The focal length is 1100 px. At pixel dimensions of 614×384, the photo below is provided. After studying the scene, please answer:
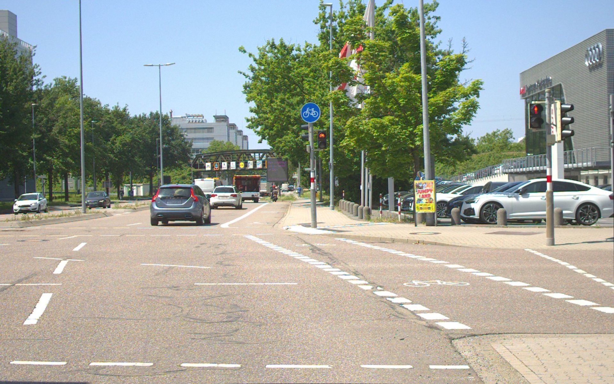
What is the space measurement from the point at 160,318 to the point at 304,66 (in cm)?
5407

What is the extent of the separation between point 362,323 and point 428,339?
4.06 feet

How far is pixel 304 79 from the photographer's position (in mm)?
65459

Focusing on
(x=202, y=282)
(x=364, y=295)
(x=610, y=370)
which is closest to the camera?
(x=610, y=370)

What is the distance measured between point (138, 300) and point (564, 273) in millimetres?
6633

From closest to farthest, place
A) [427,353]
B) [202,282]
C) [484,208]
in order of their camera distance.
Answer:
[427,353], [202,282], [484,208]

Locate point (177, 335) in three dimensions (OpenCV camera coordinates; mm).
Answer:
(-1193, 1380, 10304)

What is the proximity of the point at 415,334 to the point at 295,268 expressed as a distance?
7.42 metres

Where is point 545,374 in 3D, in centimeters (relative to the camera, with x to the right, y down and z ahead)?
(182, 140, 827)

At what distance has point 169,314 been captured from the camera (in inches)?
466

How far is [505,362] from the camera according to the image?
885 cm

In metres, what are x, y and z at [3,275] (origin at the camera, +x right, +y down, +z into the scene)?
(-4.53, 1.30, 16.42)

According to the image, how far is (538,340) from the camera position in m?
9.95

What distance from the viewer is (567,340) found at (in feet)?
32.8

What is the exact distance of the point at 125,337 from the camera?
10.2 meters

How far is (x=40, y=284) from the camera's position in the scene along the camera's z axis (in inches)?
589

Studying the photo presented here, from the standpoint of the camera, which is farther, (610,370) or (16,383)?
(610,370)

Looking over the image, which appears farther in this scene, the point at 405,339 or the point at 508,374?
the point at 405,339

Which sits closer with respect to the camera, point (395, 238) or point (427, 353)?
point (427, 353)

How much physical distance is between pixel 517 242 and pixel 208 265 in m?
8.55

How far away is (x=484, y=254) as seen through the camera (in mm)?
20437

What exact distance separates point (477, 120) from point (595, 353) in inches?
927

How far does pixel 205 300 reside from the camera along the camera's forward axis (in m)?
13.2
